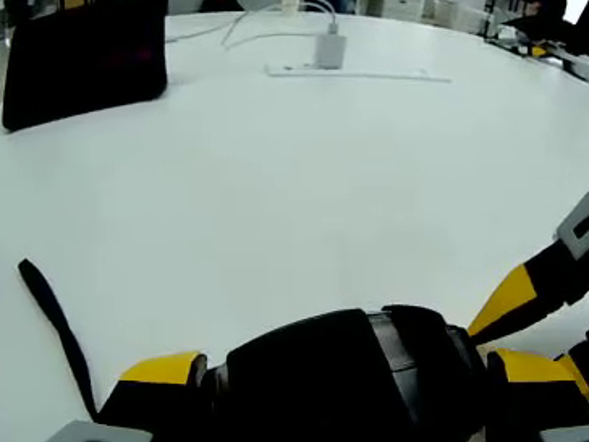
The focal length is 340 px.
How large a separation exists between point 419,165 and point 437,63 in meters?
0.448

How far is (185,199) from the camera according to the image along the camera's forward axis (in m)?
0.245

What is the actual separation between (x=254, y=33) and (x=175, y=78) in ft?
1.057

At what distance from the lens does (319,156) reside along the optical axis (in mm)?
297

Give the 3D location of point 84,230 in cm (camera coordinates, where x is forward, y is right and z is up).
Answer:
(21.4, -15.3, -0.9)

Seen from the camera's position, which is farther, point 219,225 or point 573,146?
point 573,146

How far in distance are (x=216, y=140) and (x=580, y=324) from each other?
1.098 ft

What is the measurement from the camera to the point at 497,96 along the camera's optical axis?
503 millimetres

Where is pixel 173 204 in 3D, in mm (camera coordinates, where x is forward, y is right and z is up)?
(240, -89, 11)

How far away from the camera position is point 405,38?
0.792m

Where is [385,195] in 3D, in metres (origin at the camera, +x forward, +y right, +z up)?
(0.260, 0.071, 0.020)

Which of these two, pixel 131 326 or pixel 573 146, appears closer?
pixel 131 326

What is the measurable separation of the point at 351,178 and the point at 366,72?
309 millimetres

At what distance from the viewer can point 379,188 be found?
0.267 metres

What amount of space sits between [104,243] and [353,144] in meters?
0.233

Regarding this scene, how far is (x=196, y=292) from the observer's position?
187 millimetres

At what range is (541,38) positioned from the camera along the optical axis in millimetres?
923

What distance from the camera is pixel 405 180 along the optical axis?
277mm

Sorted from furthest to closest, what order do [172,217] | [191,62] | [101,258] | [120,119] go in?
1. [191,62]
2. [120,119]
3. [172,217]
4. [101,258]

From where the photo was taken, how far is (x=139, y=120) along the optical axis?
0.336 meters

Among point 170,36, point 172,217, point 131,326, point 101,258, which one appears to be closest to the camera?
point 131,326

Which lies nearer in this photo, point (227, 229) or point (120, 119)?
point (227, 229)

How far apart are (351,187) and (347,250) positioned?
0.226 feet
